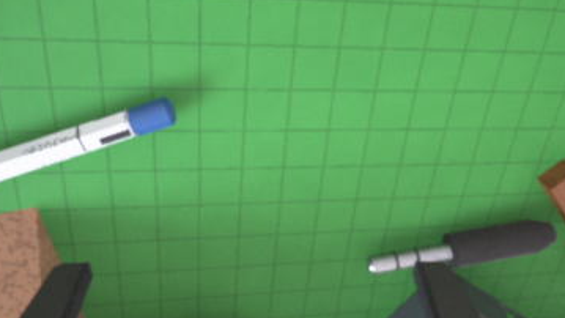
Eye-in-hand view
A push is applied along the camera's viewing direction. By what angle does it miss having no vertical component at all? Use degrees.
59
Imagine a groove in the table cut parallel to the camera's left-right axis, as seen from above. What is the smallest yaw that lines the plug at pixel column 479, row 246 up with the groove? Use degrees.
4
